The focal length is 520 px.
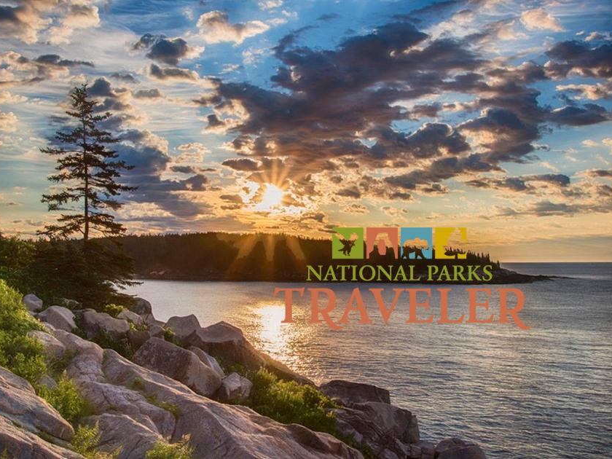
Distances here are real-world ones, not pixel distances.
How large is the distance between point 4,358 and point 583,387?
148 feet

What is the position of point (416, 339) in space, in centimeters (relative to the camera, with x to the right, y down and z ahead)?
(1400, 1403, 6607)

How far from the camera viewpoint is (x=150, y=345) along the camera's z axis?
2119 cm

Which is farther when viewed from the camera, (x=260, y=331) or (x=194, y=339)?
(x=260, y=331)

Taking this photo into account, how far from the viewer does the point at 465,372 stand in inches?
1877

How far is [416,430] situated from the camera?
90.7ft

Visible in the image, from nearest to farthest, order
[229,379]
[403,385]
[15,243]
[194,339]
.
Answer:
[229,379], [194,339], [15,243], [403,385]

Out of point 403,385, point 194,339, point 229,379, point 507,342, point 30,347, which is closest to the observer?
point 30,347

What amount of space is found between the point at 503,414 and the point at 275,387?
2008 centimetres

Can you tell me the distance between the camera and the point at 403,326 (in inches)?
3089

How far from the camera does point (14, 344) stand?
14133 mm

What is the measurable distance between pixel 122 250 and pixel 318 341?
31348 mm

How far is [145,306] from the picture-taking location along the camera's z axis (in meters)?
39.2

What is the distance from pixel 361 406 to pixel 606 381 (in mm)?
30716

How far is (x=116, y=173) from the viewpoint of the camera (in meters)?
42.9

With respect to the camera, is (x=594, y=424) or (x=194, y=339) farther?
(x=594, y=424)

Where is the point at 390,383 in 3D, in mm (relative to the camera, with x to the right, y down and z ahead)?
(6951, 12762, 43004)

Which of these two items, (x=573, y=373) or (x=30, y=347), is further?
(x=573, y=373)

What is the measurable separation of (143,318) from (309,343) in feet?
114

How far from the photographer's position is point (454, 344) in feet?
208

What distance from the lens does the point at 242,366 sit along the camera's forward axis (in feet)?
84.6

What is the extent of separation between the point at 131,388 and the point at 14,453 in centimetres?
715

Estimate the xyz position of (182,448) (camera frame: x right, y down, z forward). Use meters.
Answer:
(-2.80, 4.97, 11.66)
